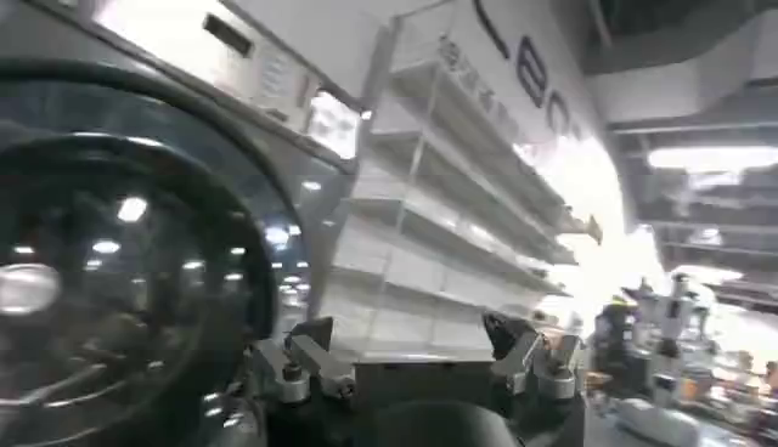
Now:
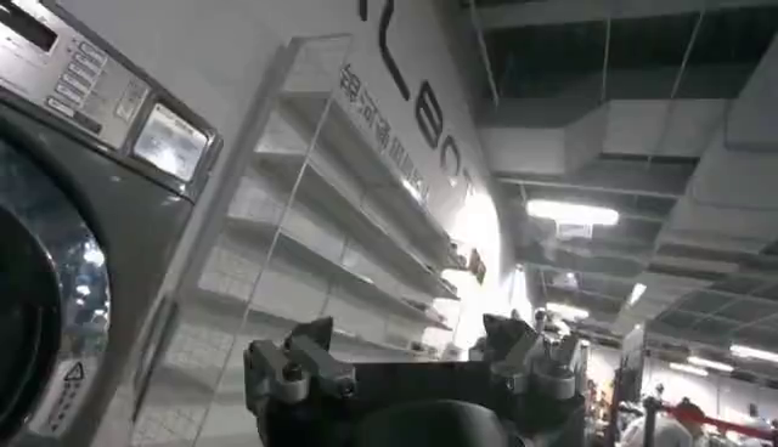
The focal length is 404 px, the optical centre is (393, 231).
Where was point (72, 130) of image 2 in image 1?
[269, 123]
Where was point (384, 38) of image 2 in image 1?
[479, 0]
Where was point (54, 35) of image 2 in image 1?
[249, 44]
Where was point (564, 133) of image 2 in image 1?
[696, 65]
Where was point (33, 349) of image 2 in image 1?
[260, 308]
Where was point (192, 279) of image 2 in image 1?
[330, 259]
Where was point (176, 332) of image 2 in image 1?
[323, 307]
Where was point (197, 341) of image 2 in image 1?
[340, 315]
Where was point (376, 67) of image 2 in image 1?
[474, 31]
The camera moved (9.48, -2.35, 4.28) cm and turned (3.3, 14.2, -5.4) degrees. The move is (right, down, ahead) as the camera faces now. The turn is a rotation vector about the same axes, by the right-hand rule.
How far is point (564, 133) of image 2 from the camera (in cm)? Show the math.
Match in image 1: (696, 65)
Lens distortion: small
Without the rotation = (696, 65) rotated by (-3.3, -14.2, 5.4) degrees = (569, 132)
Shift in x = 569 − 564 = 5 px, too small to triangulate
Depth ≈ 512.3 cm
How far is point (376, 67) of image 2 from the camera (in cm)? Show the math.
Match in image 1: (474, 31)
Lens distortion: small
Without the rotation = (474, 31) rotated by (-3.3, -14.2, 5.4) degrees = (389, 67)
Shift in x = 389 − 376 = 13 px
Pixels from centre = 389 − 393 = -4 px
Depth = (focal length × move right − pixels from centre × move ahead) / shift = (404 × 9.48 − (-4) × 4.28) / 13 = (3829.92 − (-17.12)) / 13 = 3847.04 / 13 = 295.9 cm
